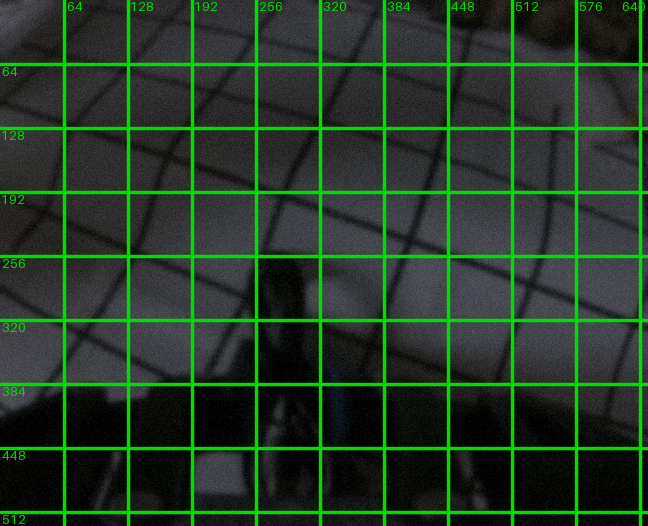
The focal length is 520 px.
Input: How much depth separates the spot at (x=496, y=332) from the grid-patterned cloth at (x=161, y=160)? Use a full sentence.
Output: The camera's distance to the grid-patterned cloth at (x=161, y=160) is greater than its distance to the spot at (x=496, y=332) by 3.2 centimeters.
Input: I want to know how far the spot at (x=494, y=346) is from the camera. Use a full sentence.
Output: The spot at (x=494, y=346) lies at roughly 17.1 centimeters from the camera.
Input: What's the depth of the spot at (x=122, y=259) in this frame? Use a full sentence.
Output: Looking through the camera, the spot at (x=122, y=259) is about 18.6 centimeters away.
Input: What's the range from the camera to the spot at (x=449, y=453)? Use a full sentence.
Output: The picture puts the spot at (x=449, y=453) at a depth of 7.5 centimeters.
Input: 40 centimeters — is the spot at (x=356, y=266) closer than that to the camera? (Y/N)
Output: Y
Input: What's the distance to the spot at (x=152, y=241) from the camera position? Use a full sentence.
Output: The depth of the spot at (x=152, y=241) is 18.9 centimeters.
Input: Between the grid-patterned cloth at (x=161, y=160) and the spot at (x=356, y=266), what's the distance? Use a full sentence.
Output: The Euclidean distance from the grid-patterned cloth at (x=161, y=160) to the spot at (x=356, y=266) measures 9.3 centimeters.
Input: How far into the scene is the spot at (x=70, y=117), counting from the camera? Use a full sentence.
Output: The camera sees the spot at (x=70, y=117) at a depth of 21.3 centimeters.
